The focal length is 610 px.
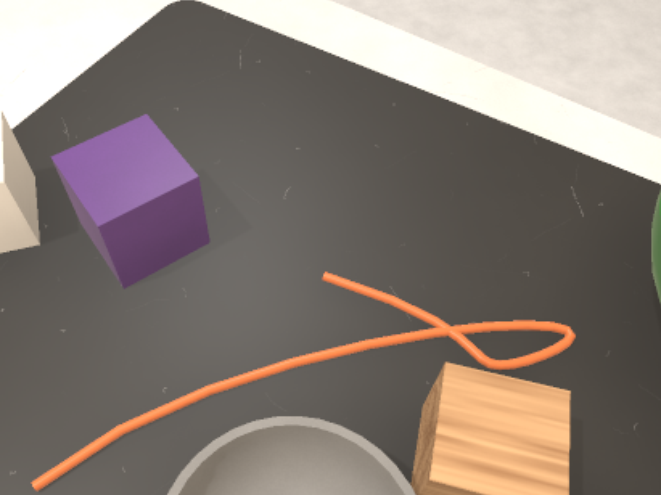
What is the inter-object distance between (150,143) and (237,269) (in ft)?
0.202

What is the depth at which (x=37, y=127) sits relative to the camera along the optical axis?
297 millimetres

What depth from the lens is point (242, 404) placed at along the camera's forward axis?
8.65 inches

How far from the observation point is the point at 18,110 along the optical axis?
306 mm

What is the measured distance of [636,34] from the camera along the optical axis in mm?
1491

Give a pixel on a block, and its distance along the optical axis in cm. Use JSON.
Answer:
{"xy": [494, 452], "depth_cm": 17.8}

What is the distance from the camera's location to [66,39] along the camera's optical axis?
341mm

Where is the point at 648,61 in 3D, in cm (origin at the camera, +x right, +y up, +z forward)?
(69.1, 40.4, 143.4)

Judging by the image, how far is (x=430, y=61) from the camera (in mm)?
344

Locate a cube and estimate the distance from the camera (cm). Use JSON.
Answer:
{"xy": [135, 198], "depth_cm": 22.0}

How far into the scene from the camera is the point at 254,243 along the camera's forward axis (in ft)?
0.864

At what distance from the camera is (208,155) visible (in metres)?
0.293

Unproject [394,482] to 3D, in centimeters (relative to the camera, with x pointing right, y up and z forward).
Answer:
(1.9, -7.1, 18.2)
